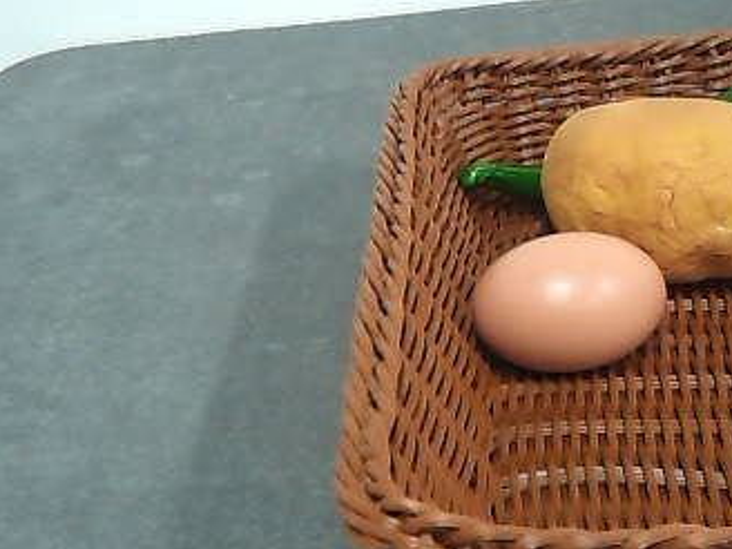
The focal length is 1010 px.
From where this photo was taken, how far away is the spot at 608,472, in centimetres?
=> 28.2
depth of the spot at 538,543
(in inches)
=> 7.6
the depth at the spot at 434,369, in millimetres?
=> 278
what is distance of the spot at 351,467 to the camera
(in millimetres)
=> 219
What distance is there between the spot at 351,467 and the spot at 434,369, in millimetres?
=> 65
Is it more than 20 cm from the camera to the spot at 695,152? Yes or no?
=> yes
